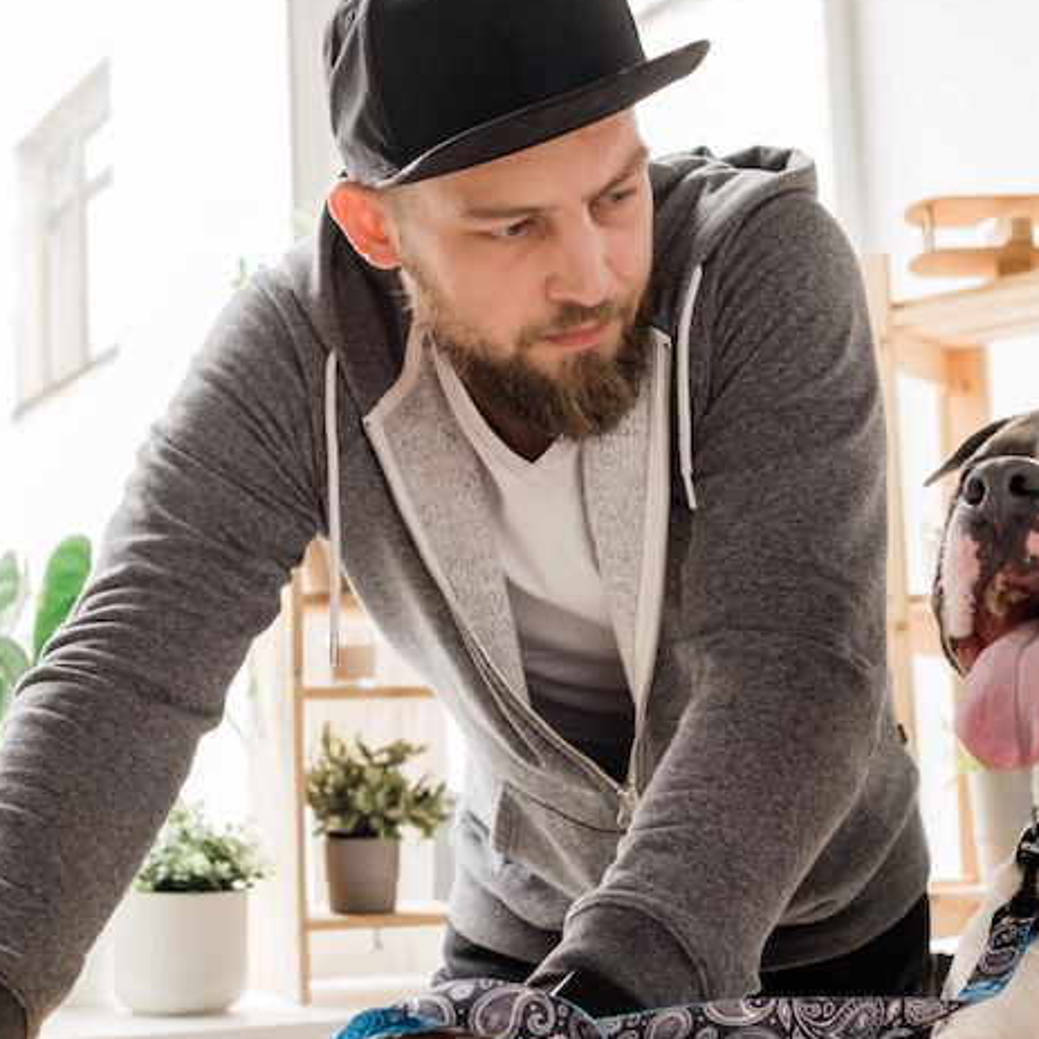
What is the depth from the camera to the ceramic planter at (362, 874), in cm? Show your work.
Edge pixels: (362, 837), (362, 914)
Real size across the view ≈ 12.3 cm
Size in pixels = 914 - 837 = 77 px
Focal length ≈ 1680 px
Depth = focal length × real size / size in pixels = 1680 × 12.3 / 77 = 268.4 cm
